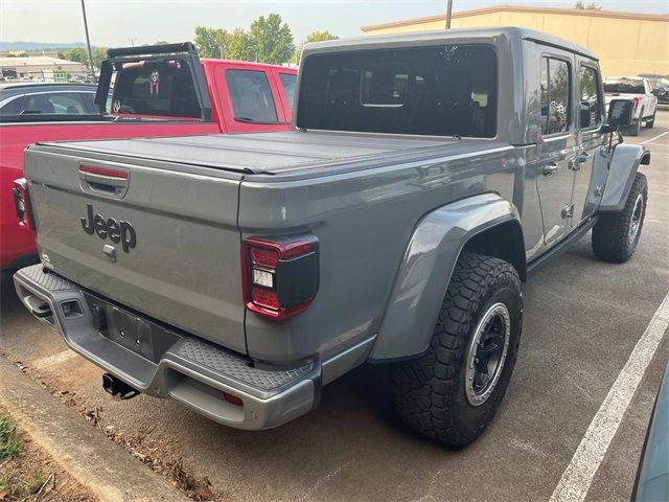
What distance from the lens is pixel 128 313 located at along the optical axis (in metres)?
2.37

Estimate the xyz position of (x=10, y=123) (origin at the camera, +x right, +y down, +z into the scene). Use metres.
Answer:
(-2.29, -0.90, 3.75)

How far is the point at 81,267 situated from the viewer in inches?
100.0

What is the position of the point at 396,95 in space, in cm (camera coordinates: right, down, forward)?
(42, -105, 359)

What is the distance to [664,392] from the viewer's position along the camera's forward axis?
1771 mm

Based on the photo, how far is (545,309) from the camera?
4.36 meters

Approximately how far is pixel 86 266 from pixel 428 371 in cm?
166

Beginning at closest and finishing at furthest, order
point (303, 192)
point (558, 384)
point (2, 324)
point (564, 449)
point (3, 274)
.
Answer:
point (303, 192) < point (564, 449) < point (558, 384) < point (2, 324) < point (3, 274)

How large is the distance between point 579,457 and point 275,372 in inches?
65.0

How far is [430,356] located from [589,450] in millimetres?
1010

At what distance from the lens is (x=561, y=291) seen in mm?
4746

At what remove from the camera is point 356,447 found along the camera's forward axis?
265 centimetres

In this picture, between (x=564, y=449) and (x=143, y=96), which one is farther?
(x=143, y=96)

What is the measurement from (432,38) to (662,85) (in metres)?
32.2

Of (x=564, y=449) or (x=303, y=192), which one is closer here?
(x=303, y=192)

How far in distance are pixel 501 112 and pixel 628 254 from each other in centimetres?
333

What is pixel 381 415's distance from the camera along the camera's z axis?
2.91 metres

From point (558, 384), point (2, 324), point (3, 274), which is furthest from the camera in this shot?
point (3, 274)

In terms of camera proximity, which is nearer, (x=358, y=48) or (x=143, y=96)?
(x=358, y=48)

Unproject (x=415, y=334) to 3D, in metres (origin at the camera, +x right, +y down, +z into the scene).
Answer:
(0.34, 0.35, 2.24)

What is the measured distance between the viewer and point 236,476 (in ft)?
8.00

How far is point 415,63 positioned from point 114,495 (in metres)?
2.96

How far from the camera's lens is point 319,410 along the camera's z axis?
2961 millimetres
